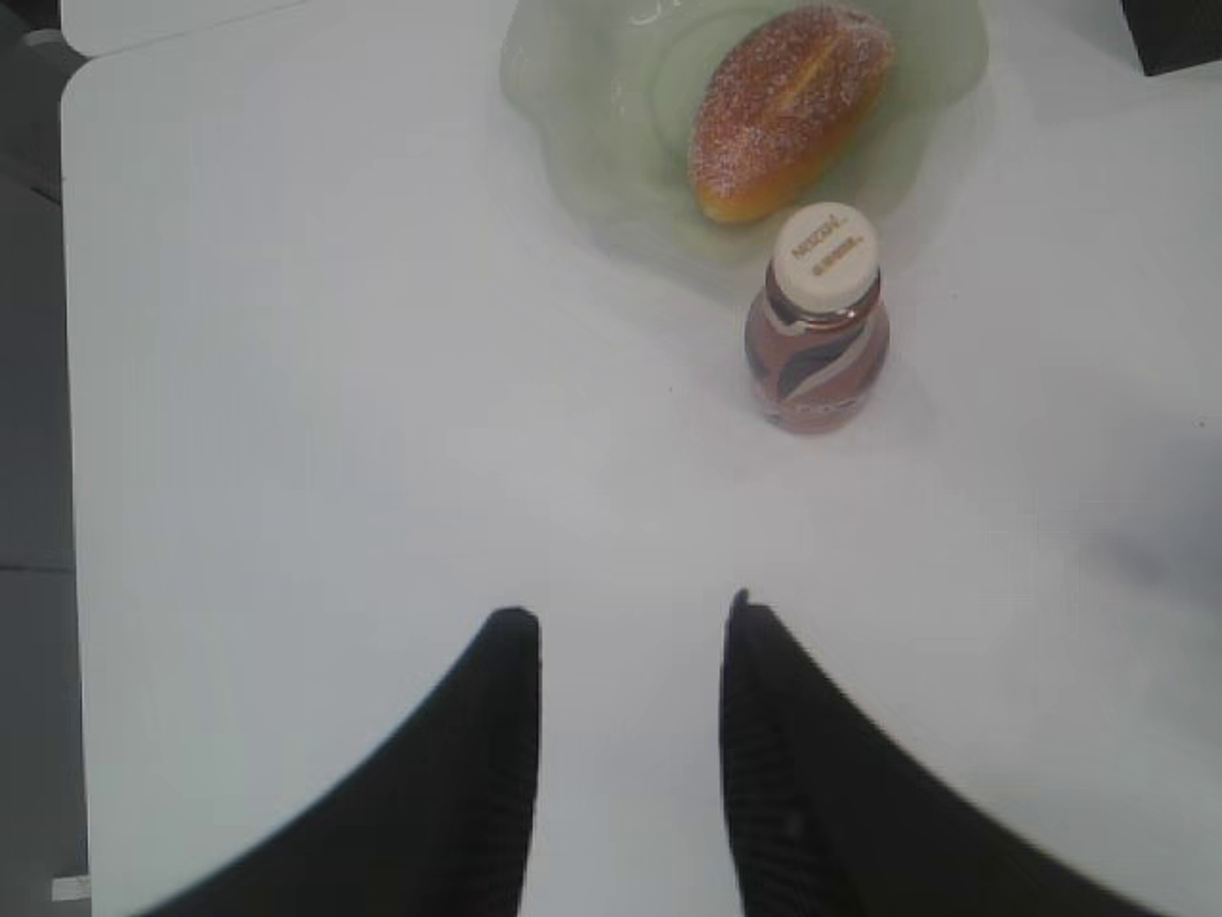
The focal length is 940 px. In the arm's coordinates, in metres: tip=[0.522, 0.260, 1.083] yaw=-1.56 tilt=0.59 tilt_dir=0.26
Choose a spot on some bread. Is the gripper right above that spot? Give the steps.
Bread: pixel (791, 94)
Where the gripper would land: (733, 636)
Error right in the image: about 0.032 m
Error up in the image: about 0.231 m
Image right, in the arm's axes = (cos(yaw), sin(yaw)) = (cos(-1.56), sin(-1.56)) = (0.011, -1.000)
Image up, in the arm's axes = (-sin(yaw), cos(yaw)) = (1.000, 0.011)
Move = error right * image right + error up * image up = 0.032 * (0.011, -1.000) + 0.231 * (1.000, 0.011) = (0.231, -0.029) m
Target = tip + move = (0.522, 0.260) + (0.231, -0.029) = (0.753, 0.231) m
Length of the move = sqrt(0.231^2 + (-0.029)^2) = 0.233 m
Lined up (within 0.02 m)? 0.233 >= 0.02, so no
